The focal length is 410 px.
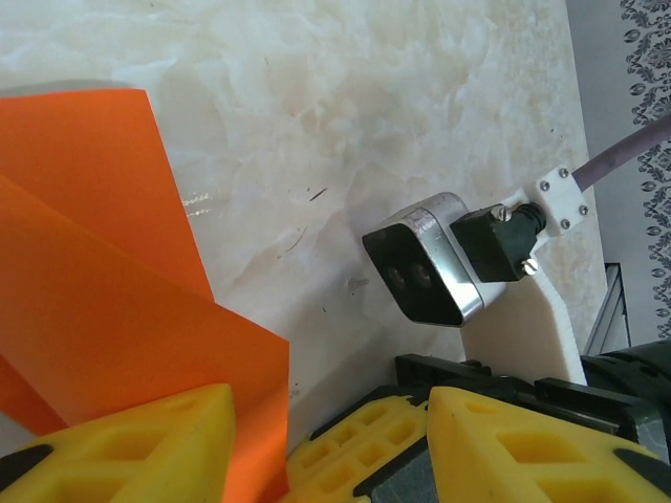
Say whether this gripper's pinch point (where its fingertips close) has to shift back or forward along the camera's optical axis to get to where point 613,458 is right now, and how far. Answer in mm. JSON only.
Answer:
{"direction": "back", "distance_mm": 33}

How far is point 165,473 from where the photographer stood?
5.8 centimetres

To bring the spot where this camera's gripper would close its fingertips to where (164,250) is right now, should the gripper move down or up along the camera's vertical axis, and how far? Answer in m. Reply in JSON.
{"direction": "up", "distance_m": 0.035}

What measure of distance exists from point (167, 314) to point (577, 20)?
1.881ft

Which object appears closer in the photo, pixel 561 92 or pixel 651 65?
pixel 561 92

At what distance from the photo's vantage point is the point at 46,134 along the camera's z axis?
9.1 cm

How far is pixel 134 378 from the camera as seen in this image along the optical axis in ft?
0.271

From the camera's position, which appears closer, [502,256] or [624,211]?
[502,256]

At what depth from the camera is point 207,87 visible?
12.6 cm

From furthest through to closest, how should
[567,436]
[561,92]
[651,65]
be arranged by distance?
[651,65], [561,92], [567,436]

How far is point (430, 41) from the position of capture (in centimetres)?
22.3

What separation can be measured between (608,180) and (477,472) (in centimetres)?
58.0

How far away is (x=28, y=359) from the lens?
0.253 feet

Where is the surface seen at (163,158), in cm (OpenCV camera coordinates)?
(-4.5, -2.6, 11.1)

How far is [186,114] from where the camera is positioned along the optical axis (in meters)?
0.121

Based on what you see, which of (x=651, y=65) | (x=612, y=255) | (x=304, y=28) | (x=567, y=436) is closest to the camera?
(x=567, y=436)

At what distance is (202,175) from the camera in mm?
124

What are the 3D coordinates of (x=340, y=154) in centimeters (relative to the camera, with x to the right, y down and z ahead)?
(0.5, -4.1, 16.8)

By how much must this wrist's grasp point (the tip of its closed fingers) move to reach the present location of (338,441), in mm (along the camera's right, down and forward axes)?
(2, 27, 41)

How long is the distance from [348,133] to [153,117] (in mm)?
85

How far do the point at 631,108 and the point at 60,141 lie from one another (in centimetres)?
58.9

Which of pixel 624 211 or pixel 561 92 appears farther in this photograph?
pixel 624 211

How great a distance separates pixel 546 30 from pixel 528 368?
1.200 feet

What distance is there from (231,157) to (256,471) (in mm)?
92

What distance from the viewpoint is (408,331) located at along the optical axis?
0.198 meters

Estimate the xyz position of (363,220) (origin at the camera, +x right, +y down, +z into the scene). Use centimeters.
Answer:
(1.5, -1.5, 17.7)

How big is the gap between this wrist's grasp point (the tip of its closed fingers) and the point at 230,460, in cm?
2.7
